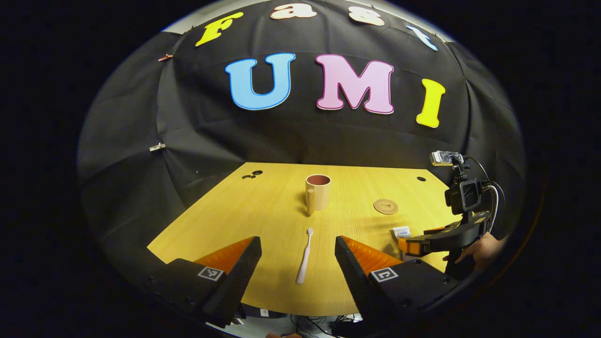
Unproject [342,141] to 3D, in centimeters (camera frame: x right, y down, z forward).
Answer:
(19.6, -16.6, 65.7)

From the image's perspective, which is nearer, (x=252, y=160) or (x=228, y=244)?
(x=228, y=244)

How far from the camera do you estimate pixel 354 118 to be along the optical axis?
22.96 inches

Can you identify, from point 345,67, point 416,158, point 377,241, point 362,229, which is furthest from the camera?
point 416,158

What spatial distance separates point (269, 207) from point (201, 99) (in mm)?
693

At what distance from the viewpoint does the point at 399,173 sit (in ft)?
2.096

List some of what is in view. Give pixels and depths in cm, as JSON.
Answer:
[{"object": "black cloth wall", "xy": [300, 136], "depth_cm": 67.2}, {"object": "yellow wooden table", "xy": [263, 206], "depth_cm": 45.3}]

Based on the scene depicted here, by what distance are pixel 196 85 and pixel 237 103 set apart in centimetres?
29.9

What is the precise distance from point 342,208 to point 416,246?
0.273 meters

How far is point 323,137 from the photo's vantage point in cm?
66.1

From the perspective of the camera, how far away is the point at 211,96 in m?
0.558

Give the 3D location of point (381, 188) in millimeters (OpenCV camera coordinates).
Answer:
(322, 69, 526)

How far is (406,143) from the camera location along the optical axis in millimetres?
588

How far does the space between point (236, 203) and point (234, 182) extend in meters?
0.170

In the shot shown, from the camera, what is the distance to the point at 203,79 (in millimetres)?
495

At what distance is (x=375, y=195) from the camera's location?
19.10 inches

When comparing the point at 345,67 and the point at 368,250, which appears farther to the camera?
the point at 345,67

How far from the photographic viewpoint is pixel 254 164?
0.789 metres
